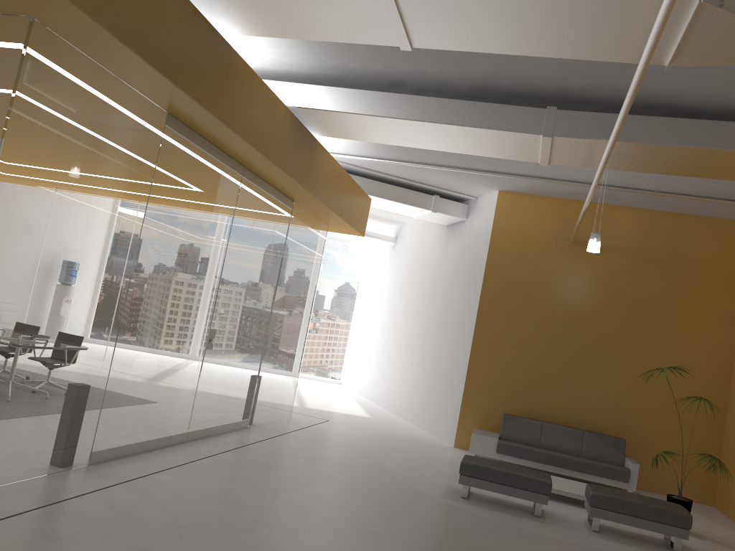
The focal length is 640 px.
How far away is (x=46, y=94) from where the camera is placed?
4523 mm

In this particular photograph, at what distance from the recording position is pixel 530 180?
10201 mm

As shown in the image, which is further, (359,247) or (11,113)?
(359,247)

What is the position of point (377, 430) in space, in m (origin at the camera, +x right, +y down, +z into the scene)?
(0.17, 2.68, 11.04)

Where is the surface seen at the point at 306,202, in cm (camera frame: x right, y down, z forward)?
(-88, -105, 915)

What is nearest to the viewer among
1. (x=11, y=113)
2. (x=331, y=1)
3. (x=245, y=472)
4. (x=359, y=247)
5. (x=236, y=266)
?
(x=11, y=113)

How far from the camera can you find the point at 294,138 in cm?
765

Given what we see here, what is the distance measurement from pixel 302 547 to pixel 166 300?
2.97 m

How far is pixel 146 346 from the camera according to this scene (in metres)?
6.24

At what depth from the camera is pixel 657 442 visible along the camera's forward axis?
10.1 m

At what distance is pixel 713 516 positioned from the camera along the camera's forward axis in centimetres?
900

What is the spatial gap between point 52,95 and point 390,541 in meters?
4.27

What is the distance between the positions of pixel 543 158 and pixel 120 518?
5.70m

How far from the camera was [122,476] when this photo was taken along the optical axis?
5.51 meters

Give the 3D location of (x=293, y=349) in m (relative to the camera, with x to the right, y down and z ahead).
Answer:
(-1.19, 1.18, 10.21)

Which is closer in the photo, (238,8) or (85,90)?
(85,90)

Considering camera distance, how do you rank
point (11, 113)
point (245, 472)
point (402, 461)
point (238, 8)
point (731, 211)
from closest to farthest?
1. point (11, 113)
2. point (238, 8)
3. point (245, 472)
4. point (402, 461)
5. point (731, 211)

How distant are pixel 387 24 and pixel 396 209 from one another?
24.4 feet

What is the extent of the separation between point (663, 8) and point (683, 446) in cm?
824

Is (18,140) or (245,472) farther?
(245,472)

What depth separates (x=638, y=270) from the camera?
10.5 meters

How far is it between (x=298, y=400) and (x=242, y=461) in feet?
20.1

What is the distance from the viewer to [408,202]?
11.9 m
